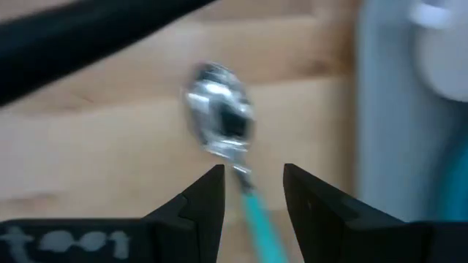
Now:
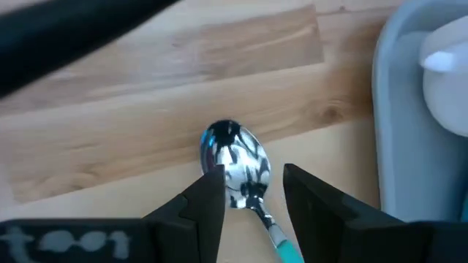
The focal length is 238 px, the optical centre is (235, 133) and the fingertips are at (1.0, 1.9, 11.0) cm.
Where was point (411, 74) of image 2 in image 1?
[403, 33]
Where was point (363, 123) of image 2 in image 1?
[349, 79]
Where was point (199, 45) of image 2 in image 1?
out of view
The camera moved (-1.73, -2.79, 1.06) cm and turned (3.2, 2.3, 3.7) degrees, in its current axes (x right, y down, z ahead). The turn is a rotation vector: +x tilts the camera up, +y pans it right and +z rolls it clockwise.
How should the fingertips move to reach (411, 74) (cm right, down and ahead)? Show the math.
Match in image 1: (403, 33)
Lens distortion: small
Without the rotation = (403, 33) rotated by (-3.2, -2.3, -3.7) degrees = (380, 41)
Parallax in y = 41 - 74 = -33 px
Pixels from centre = 41 - 133 = -92 px
Depth = (focal length * move down - pixels from centre * move ahead) / parallax = (238 * (-2.79) - (-92) * 1.06) / (-33) = (-664.02 - (-97.52)) / (-33) = -566.5 / (-33) = 17.2 cm
Right of the camera ~ 12.9 cm
Down from the camera ~ -4.3 cm
From the fingertips = (right, down, depth) - fingertips = (12.9, -4.3, 17.2) - (1.0, 1.9, 11.0) = (11.9, -6.2, 6.2) cm
Is that point where the fingertips would close? no
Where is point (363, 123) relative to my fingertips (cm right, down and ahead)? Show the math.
Match in image 1: (349, 79)
Lens distortion: small
Without the rotation = (349, 79) rotated by (-3.2, -2.3, -3.7) degrees = (333, 87)
Parallax in y = 87 - 123 = -36 px
Pixels from centre = 87 - 133 = -46 px
Depth = (focal length * move down - pixels from centre * move ahead) / parallax = (238 * (-2.79) - (-46) * 1.06) / (-36) = (-664.02 - (-48.76)) / (-36) = -615.26 / (-36) = 17.1 cm
Right of the camera = (x - centre x) * depth / focal length = (363 - 235) * 17.1 / 238 = 9.2 cm
Down from the camera = (y - centre y) * depth / focal length = (123 - 133) * 17.1 / 238 = -0.7 cm
From the fingertips = (right, down, depth) - fingertips = (9.2, -0.7, 17.1) - (1.0, 1.9, 11.0) = (8.2, -2.6, 6.1) cm
Is that point where the fingertips would close? no
